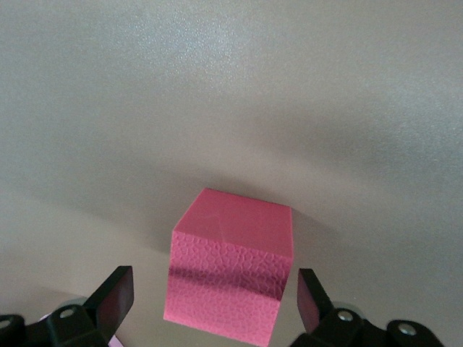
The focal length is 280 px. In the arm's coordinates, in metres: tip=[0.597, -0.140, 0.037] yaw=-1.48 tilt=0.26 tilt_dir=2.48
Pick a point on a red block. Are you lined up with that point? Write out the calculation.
Red block: at (231, 279)
Spot straight below the gripper: (216, 282)
Error right in the image ~ 0.014 m
Error up in the image ~ 0.017 m
Image right, in the arm's axes = (cos(yaw), sin(yaw)) = (cos(-1.48), sin(-1.48)) = (0.091, -0.996)
Image up, in the arm's axes = (-sin(yaw), cos(yaw)) = (0.996, 0.091)
Move = error right * image right + error up * image up = 0.014 * (0.091, -0.996) + 0.017 * (0.996, 0.091) = (0.018, -0.012) m
Target = tip + move = (0.597, -0.140) + (0.018, -0.012) = (0.615, -0.152) m
Distance to move = sqrt(0.018**2 + (-0.012)**2) = 0.022 m
Lined up (within 0.02 m)? 0.022 >= 0.02, so no
